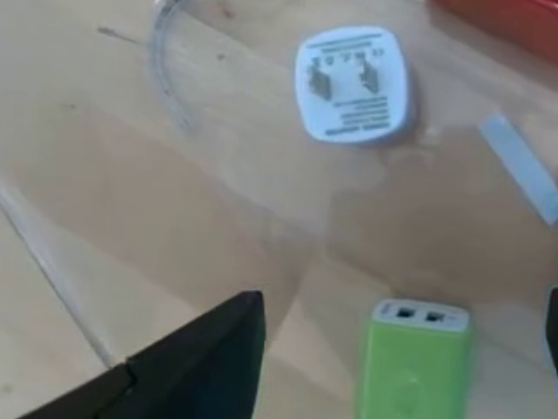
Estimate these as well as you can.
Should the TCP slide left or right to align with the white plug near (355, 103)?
The white plug near (355, 103)? left.
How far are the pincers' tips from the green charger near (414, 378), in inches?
2.1 inches in a straight line.
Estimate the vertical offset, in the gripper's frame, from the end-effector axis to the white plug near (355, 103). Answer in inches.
Go 1.3 inches up.
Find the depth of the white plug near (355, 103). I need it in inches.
Roughly 5.8 inches.
